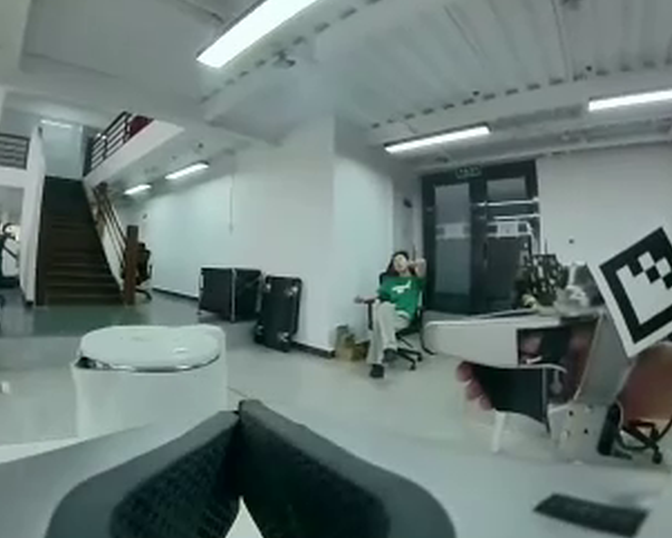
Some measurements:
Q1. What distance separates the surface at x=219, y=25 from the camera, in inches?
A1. 75.7 inches

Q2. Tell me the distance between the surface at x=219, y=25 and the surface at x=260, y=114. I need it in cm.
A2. 147.3 centimetres

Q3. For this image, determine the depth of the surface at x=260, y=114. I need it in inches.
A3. 133.6 inches

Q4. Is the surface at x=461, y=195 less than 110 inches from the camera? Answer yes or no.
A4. no

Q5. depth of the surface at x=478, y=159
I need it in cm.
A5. 447.1 centimetres

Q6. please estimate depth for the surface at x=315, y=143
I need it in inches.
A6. 143.3 inches

